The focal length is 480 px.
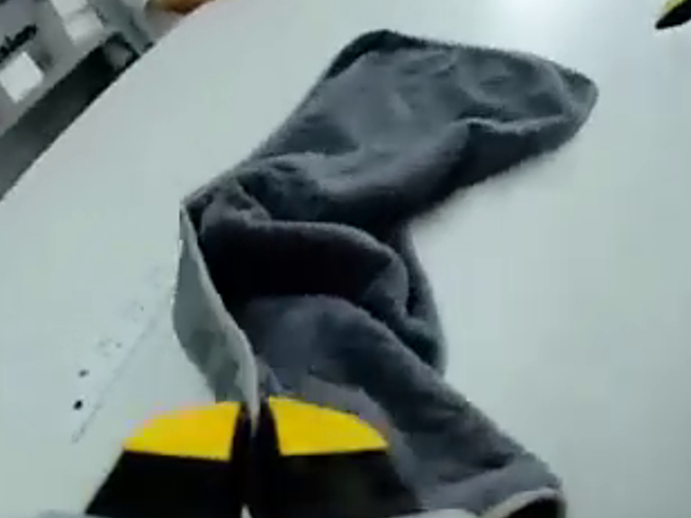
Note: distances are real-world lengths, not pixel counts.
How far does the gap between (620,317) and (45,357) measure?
504 mm

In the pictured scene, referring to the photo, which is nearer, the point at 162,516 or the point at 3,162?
the point at 162,516

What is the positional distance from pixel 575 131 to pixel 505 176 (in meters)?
0.08

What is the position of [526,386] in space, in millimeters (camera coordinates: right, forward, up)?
(107, 258, -77)

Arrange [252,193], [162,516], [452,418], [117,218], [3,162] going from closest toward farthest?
[162,516]
[452,418]
[252,193]
[117,218]
[3,162]

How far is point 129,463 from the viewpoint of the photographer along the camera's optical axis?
3.14 inches

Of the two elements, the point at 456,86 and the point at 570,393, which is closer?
the point at 570,393

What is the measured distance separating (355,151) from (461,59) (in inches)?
7.31

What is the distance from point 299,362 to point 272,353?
0.071 ft

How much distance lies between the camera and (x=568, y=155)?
353 mm

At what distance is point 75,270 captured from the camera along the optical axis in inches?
19.45

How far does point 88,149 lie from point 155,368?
0.56 m

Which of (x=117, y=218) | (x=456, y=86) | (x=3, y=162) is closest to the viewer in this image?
(x=456, y=86)

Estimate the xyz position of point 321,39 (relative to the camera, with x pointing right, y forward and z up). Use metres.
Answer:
(-0.030, 0.672, 0.337)

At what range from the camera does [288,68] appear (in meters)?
0.64

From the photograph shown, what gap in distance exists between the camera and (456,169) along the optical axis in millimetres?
364

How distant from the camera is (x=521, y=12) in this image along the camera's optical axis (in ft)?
1.72

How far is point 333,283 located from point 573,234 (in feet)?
0.57

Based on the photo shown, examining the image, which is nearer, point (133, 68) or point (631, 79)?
point (631, 79)

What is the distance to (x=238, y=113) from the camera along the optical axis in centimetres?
60.1

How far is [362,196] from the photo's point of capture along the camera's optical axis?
35.0cm

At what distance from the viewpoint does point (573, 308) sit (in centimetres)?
27.5

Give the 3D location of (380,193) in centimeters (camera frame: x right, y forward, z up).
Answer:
(2.6, 35.1, 4.8)
